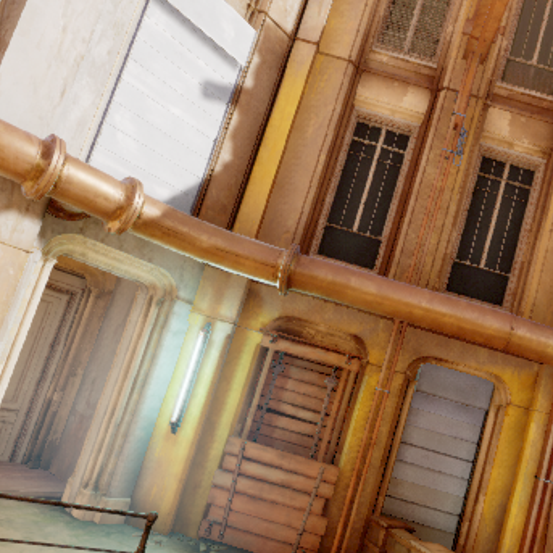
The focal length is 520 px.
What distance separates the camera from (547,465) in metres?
6.58

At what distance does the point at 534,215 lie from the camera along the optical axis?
8165 millimetres

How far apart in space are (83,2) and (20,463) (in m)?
6.98

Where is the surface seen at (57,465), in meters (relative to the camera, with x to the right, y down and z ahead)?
(-3.52, 3.16, 8.95)

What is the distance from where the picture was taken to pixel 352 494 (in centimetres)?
727

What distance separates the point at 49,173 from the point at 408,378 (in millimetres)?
5367

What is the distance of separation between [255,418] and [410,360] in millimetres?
2540

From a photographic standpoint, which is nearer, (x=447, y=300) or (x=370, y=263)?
(x=447, y=300)

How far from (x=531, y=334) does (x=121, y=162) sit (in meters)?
5.85

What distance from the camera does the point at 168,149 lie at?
774cm

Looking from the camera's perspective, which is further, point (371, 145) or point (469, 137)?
point (371, 145)

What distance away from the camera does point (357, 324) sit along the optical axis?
25.7 feet

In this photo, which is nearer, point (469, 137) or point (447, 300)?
point (447, 300)

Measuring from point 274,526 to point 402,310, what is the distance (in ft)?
12.0

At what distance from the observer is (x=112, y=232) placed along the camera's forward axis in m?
6.66

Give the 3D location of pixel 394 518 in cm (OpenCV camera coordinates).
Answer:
(179, 369, 733)

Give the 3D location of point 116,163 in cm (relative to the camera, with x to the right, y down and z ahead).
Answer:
(-197, -140, 730)

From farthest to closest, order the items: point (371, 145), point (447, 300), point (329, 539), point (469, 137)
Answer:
point (371, 145) > point (469, 137) > point (329, 539) > point (447, 300)

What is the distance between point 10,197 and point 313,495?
535cm

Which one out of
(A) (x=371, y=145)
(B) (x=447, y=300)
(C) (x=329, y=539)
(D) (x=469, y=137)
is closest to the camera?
(B) (x=447, y=300)

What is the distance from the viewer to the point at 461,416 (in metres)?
7.53

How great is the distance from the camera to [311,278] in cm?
698

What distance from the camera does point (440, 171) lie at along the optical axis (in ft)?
26.3
